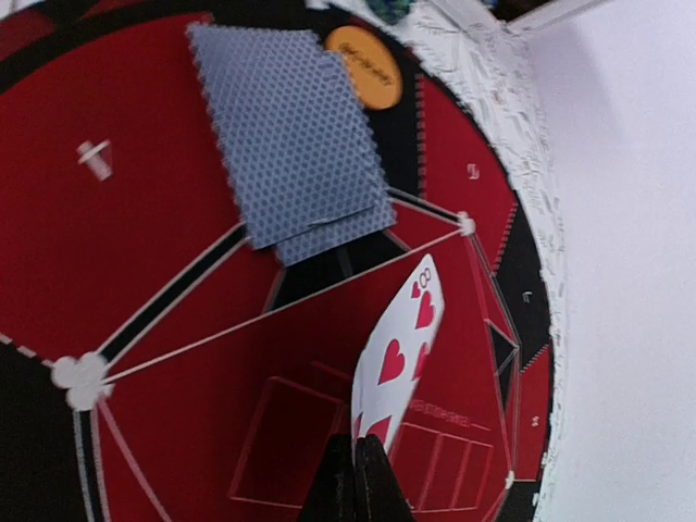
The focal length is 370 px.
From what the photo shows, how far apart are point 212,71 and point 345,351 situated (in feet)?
0.38

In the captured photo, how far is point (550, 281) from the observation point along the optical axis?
342 millimetres

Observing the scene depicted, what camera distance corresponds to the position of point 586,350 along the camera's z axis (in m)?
0.36

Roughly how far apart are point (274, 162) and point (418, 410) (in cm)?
12.9

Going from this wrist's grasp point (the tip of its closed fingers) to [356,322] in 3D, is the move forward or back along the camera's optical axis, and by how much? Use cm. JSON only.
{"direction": "forward", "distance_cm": 5.4}

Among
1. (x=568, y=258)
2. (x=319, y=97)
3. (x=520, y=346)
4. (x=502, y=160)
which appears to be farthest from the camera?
(x=568, y=258)

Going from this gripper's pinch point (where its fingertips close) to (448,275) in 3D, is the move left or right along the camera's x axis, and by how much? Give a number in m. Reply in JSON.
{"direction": "right", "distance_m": 0.052}

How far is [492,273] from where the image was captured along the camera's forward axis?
237 millimetres

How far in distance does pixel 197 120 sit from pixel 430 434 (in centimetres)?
17.4

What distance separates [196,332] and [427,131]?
0.551 feet

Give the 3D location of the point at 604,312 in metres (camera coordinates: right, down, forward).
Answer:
(0.288, 0.061, 0.350)

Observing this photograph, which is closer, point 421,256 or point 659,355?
point 421,256

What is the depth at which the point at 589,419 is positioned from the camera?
0.33 meters

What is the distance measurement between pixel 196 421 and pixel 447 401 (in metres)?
0.13

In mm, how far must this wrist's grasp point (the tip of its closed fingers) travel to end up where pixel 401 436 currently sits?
74

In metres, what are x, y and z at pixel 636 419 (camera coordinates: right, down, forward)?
(0.311, 0.173, 0.292)

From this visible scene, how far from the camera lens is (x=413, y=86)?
8.00 inches

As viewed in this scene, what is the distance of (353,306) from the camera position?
0.483 feet

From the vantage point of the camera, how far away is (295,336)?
0.415ft

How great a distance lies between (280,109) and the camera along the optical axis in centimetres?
13.0

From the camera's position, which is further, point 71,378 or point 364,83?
point 364,83

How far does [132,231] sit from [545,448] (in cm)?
38.1

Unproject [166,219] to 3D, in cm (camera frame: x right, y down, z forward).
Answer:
(-5.4, -1.2, 10.0)

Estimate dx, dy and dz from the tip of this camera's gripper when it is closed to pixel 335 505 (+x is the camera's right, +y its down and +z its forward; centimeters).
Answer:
(-0.4, -0.5, -3.2)

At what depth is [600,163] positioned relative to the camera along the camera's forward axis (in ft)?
1.24

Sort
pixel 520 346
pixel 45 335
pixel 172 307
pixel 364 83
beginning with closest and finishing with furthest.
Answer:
pixel 45 335
pixel 172 307
pixel 364 83
pixel 520 346

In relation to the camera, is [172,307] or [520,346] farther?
[520,346]
